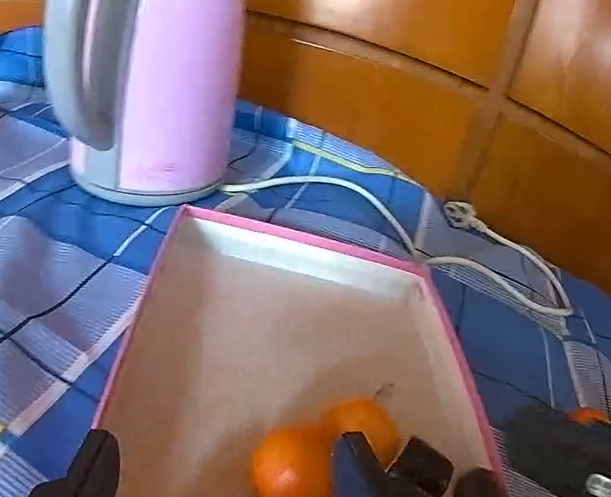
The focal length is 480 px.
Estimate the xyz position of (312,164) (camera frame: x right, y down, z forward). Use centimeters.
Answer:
(0.9, -9.5, 53.6)

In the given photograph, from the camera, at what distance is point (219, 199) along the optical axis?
41.6cm

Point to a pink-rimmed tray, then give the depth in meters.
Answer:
(415, 274), 0.347 meters

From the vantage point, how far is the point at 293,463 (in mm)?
174

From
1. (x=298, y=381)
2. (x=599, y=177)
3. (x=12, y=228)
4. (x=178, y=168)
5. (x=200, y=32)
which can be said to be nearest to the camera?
(x=298, y=381)

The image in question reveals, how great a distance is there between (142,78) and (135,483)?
0.272 m

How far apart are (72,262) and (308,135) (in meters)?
0.322

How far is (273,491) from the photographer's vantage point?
172mm

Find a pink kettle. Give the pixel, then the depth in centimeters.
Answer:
(151, 61), 31.6 centimeters

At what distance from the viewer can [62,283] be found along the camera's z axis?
0.268 m

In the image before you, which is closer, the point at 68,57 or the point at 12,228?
the point at 68,57

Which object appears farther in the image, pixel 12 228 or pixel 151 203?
pixel 151 203

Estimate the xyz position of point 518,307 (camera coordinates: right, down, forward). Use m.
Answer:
(0.201, 0.049, 0.415)

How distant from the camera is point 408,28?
0.485 metres

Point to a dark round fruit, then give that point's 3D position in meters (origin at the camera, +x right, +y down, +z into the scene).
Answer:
[423,465], at (0.055, 0.093, 0.192)

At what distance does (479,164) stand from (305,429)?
0.447 m

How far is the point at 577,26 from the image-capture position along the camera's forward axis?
440 millimetres

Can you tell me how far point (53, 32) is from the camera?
0.815ft

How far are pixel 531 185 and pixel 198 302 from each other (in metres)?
0.440

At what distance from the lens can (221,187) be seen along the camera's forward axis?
1.407ft
